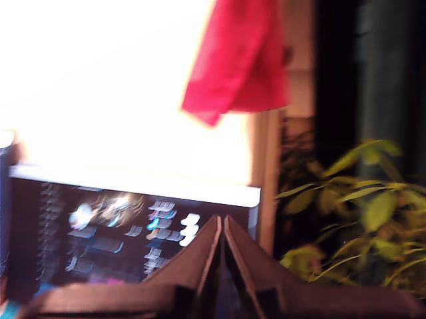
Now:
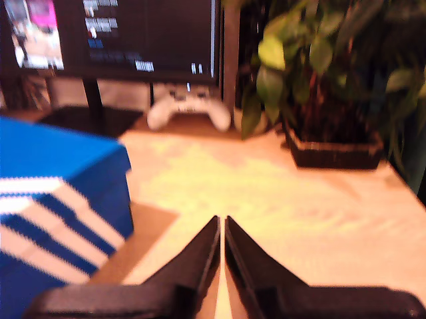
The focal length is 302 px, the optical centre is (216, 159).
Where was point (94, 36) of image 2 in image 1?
hidden
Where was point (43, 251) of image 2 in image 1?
out of view
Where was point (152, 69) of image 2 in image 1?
out of view
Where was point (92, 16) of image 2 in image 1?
hidden
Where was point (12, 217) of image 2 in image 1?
out of view
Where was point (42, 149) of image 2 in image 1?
out of view
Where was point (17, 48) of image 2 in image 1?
hidden
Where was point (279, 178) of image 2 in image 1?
out of view
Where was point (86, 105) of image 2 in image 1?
out of view
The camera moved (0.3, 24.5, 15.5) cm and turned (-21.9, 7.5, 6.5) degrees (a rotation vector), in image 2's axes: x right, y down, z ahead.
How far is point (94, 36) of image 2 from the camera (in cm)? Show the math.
Same point in image 1: hidden, so can't triangulate
Estimated depth: about 44.8 cm
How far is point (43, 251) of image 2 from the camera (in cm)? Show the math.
Same point in image 1: out of view, so can't triangulate
Estimated depth: about 22.4 cm
